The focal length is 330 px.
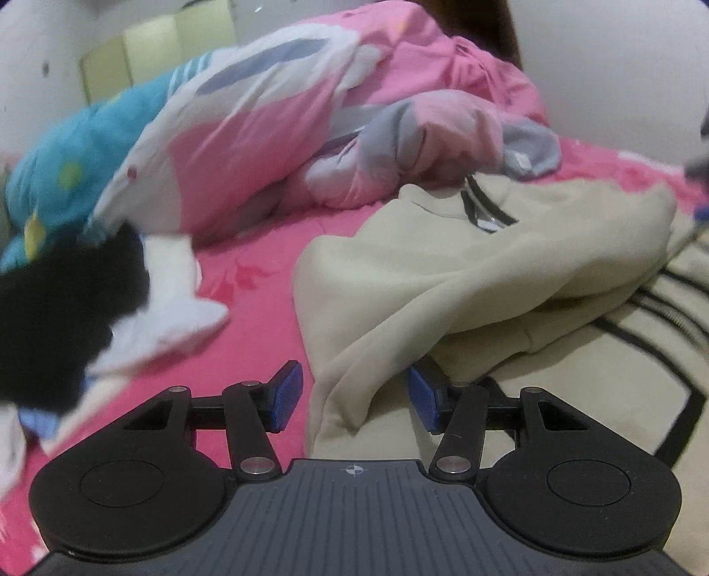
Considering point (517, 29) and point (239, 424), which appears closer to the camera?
point (239, 424)

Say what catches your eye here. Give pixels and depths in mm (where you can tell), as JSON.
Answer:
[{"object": "beige sweatshirt", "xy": [488, 265]}, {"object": "blue cushion", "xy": [80, 145]}, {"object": "black garment", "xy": [58, 309]}, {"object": "pink bed sheet", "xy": [266, 283], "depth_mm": 372}]

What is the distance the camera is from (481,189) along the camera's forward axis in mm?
385

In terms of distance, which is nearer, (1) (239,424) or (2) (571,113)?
(1) (239,424)

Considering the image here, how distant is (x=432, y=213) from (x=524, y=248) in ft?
0.82

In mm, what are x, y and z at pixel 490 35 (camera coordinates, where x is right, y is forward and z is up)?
(920, 1622, 1750)

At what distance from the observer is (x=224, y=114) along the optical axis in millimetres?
405

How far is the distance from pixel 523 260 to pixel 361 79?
1.700ft

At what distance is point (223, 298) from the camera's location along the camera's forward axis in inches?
14.47

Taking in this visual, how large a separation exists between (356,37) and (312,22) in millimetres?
113

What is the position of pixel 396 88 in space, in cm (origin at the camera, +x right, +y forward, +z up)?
(8.0, 56.3, 40.0)

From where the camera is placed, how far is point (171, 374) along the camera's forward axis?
0.26 metres

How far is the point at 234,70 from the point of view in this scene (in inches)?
15.86

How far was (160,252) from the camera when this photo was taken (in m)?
0.43

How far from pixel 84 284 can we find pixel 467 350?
0.41 metres

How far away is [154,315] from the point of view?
302 millimetres

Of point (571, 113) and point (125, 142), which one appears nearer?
point (125, 142)

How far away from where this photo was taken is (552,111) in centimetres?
147.9
